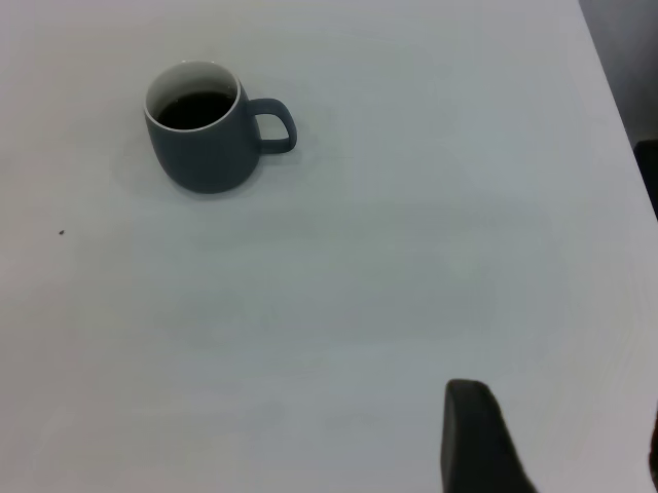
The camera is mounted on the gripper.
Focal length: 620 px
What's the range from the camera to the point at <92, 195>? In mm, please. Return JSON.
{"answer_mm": 588}

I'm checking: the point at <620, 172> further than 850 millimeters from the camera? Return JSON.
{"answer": false}

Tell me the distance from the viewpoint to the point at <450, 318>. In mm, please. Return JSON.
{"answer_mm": 513}

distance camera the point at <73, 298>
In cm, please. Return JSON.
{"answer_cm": 53.4}

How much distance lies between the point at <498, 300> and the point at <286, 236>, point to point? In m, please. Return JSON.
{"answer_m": 0.190}

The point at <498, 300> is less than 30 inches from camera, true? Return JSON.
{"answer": true}

